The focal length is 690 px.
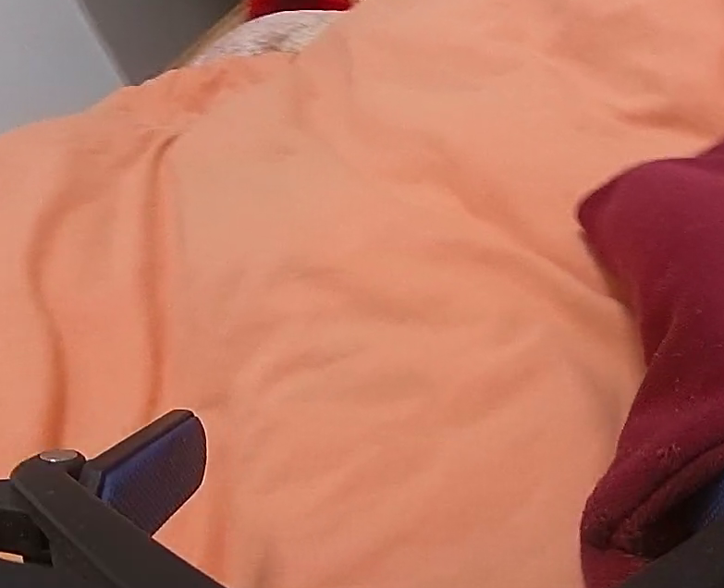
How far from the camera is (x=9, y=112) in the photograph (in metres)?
1.571

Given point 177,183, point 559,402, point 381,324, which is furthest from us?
point 177,183

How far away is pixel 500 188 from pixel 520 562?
0.511 feet

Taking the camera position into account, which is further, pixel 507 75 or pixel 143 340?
pixel 507 75

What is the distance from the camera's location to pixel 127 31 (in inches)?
76.98

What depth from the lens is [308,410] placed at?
0.714ft

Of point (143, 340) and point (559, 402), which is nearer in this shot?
point (559, 402)

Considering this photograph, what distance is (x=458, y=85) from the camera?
376 millimetres

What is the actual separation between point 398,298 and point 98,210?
0.244 m

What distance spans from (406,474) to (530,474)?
35 mm

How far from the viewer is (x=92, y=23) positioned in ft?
5.983

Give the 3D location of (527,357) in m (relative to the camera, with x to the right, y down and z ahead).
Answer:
(0.046, 0.018, 0.191)

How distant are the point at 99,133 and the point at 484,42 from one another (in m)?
0.294

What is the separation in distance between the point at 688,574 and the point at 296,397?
16.8 centimetres

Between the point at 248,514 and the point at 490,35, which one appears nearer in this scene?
the point at 248,514

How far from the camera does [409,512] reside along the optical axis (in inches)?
6.60

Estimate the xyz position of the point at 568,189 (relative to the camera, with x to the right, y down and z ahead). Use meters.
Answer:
(0.075, -0.038, 0.246)

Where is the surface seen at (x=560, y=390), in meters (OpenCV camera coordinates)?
(0.051, 0.025, 0.176)

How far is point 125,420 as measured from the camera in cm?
25.4

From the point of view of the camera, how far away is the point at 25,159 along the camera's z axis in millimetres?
467

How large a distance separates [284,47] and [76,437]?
0.537 m

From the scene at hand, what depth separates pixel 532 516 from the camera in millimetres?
147

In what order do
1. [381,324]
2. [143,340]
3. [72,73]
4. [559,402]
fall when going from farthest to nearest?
[72,73]
[143,340]
[381,324]
[559,402]
